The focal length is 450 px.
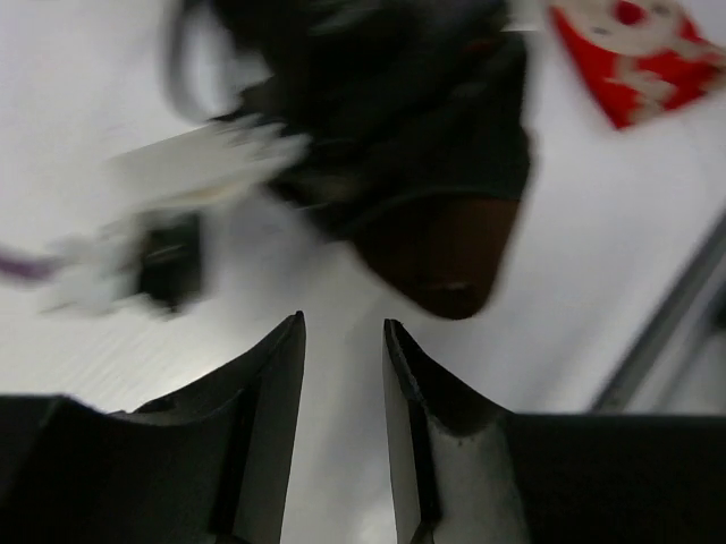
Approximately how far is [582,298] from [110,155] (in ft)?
0.851

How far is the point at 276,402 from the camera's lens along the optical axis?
10.3 cm

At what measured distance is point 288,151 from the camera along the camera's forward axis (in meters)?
0.126

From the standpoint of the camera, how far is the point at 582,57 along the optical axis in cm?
25.5

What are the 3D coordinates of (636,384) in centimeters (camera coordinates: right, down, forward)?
(14.0, 5.6, 22.3)

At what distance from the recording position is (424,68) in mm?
128

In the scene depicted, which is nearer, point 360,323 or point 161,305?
point 161,305

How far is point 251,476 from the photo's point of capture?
0.082 meters

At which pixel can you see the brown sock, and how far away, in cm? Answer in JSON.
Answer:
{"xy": [448, 255], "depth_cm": 20.6}

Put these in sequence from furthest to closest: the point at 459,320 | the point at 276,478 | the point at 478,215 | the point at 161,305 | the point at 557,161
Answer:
the point at 557,161
the point at 459,320
the point at 478,215
the point at 161,305
the point at 276,478

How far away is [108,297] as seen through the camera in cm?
13.0

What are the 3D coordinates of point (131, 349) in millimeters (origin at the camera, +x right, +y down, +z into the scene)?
(-110, 36, 212)

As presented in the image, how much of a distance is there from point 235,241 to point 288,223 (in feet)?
0.094

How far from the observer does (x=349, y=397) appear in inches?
8.41

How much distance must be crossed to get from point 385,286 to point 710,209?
0.192 meters

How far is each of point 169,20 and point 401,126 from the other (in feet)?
0.648

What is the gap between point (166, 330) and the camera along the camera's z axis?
0.215 metres

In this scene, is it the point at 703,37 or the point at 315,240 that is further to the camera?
the point at 703,37
